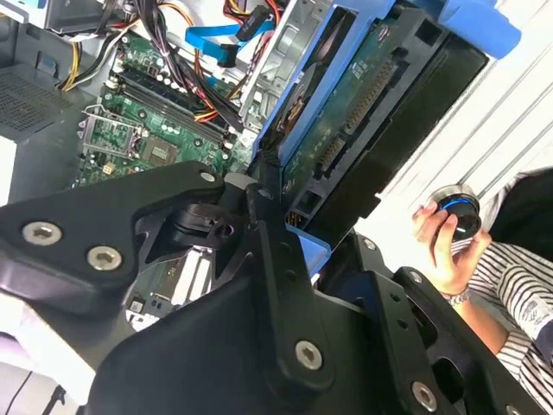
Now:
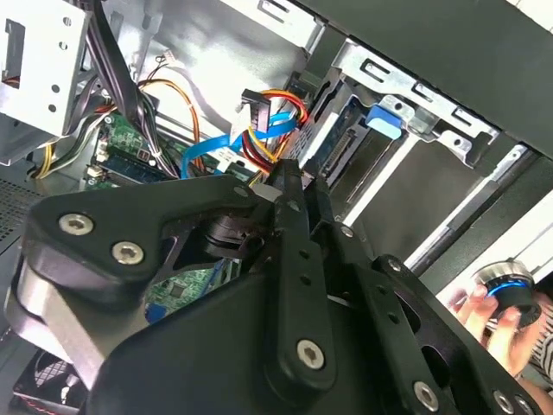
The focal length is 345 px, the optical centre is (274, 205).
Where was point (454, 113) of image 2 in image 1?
out of view
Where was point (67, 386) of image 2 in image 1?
hidden
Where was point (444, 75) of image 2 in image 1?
out of view
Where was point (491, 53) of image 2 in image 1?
out of view
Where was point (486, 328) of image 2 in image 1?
[437, 238]
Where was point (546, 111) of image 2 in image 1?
out of view
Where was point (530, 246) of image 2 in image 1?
[475, 171]
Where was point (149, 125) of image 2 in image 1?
[160, 28]
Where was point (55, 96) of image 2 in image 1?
out of view
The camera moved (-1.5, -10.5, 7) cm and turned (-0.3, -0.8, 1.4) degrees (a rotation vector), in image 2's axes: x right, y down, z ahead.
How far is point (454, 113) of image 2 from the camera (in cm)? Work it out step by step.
In image 1: out of view, so can't triangulate
Estimated depth ≈ 14.7 cm
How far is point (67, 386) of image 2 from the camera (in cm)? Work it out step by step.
In image 1: hidden, so can't triangulate
Estimated depth ≈ 32.6 cm
